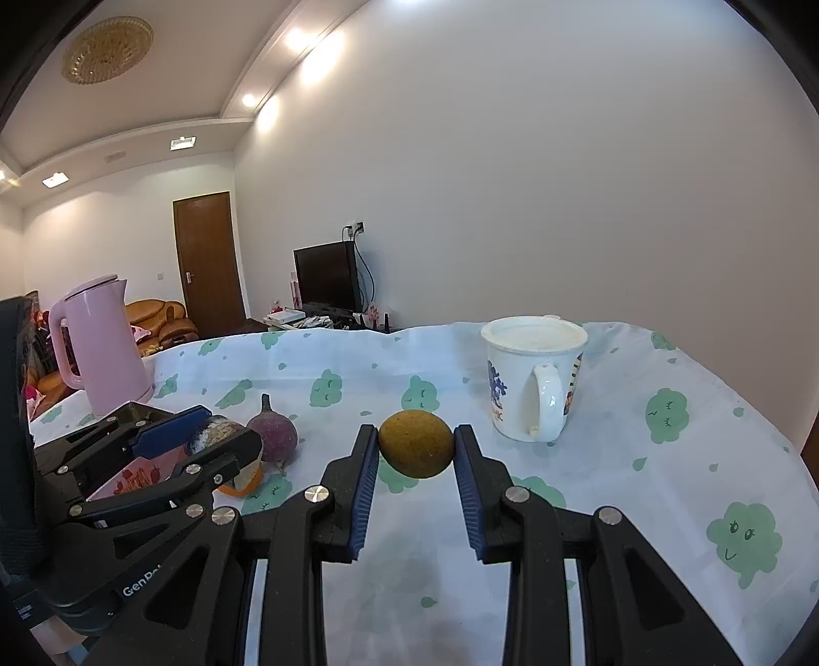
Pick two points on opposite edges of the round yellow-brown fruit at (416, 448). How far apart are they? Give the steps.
Actual size ≈ 2.7 cm
Edges: (416, 409), (416, 479)
Size in pixels = 479 − 409 = 70 px
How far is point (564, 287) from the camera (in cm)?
108.3
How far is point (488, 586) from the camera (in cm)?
14.1
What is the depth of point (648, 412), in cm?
22.8
